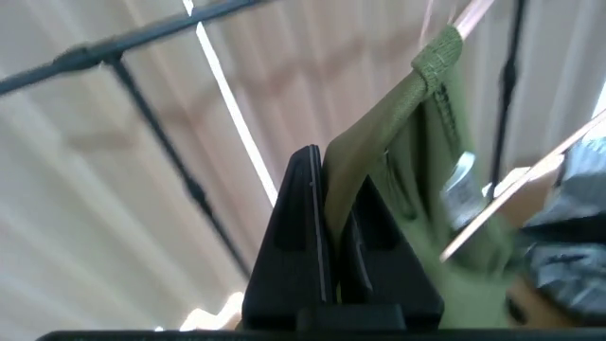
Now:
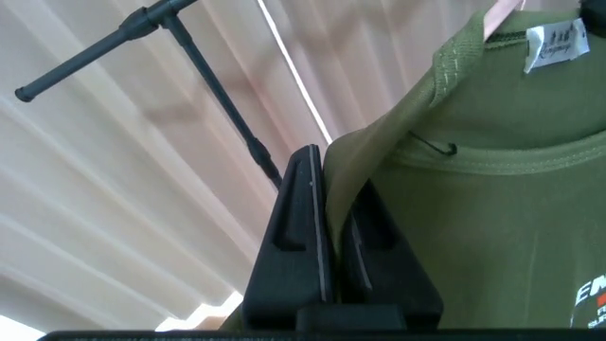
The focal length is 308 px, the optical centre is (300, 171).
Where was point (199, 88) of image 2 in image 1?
[133, 119]
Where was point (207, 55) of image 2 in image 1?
[145, 88]
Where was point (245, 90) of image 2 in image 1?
[183, 124]
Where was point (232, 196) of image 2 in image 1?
[162, 229]
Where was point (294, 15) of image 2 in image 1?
[237, 60]
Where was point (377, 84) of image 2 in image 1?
[311, 127]
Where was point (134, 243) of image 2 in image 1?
[39, 282]
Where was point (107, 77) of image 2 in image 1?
[25, 100]
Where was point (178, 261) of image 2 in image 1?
[93, 300]
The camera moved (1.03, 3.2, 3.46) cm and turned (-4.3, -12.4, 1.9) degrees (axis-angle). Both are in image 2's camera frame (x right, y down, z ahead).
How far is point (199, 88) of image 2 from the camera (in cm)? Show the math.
Same point in image 1: (133, 119)
Lens distortion: small
Without the rotation = (133, 119) rotated by (4.3, 12.4, -1.9) degrees = (208, 105)
Parallax in y = 105 - 88 = 17 px
Pixels from centre = 105 - 171 = -66 px
Depth = (focal length * move down - pixels from centre * move ahead) / parallax = (308 * 3.2 - (-66) * 3.46) / 17 = (985.6 - (-228.36)) / 17 = 1213.96 / 17 = 71.4 cm
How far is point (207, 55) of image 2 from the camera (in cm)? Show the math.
Same point in image 1: (145, 88)
Lens distortion: small
Without the rotation = (145, 88) rotated by (4.3, 12.4, -1.9) degrees = (216, 74)
Parallax in y = 74 - 55 = 19 px
Pixels from centre = 74 - 171 = -97 px
Depth = (focal length * move down - pixels from centre * move ahead) / parallax = (308 * 3.2 - (-97) * 3.46) / 19 = (985.6 - (-335.62)) / 19 = 1321.22 / 19 = 69.5 cm
